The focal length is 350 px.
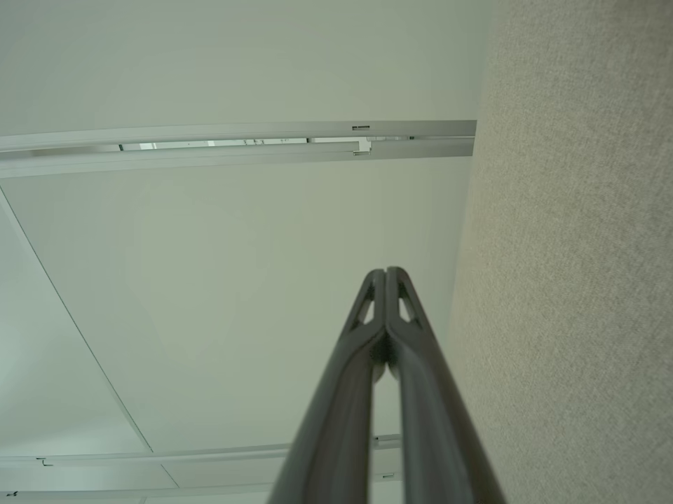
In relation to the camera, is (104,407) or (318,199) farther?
(104,407)

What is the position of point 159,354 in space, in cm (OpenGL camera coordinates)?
(-45.5, -26.6, -93.3)

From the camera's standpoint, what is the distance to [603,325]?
0.16m

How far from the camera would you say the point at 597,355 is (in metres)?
0.16

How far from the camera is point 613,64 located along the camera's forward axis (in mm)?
142

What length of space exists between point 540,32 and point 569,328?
0.19 meters

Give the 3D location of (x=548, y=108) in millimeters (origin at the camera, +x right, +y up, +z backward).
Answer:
(132, 90, -200)

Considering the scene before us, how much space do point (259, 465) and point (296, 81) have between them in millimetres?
1115

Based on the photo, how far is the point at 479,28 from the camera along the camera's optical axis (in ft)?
1.86

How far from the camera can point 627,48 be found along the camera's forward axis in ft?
0.44

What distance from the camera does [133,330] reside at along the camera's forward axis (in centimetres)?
89.3

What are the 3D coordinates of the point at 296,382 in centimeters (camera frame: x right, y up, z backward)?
(-11.3, -37.5, -100.0)

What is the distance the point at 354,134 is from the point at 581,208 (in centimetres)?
55.3

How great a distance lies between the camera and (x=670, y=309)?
0.12 m

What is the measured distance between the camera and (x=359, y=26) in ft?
1.92

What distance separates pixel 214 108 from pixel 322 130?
0.663ft

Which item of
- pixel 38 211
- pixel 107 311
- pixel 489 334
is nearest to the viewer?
pixel 489 334

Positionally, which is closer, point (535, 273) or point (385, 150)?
point (535, 273)

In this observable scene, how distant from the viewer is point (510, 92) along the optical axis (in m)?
0.26

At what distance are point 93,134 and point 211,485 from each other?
1176 millimetres

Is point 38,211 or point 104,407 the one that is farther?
point 104,407

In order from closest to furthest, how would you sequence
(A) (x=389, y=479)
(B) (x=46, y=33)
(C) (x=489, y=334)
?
1. (C) (x=489, y=334)
2. (B) (x=46, y=33)
3. (A) (x=389, y=479)

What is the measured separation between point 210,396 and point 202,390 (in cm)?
3.3
